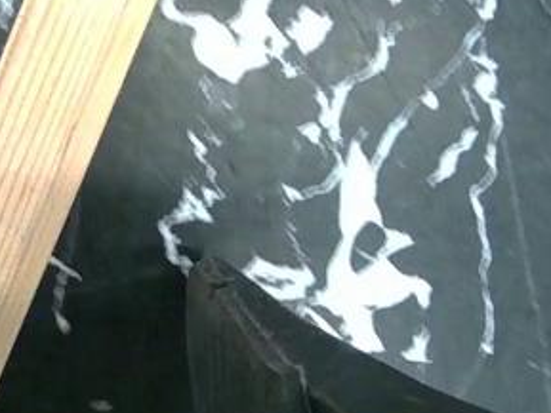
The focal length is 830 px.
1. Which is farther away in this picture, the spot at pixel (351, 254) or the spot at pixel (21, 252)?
The spot at pixel (351, 254).
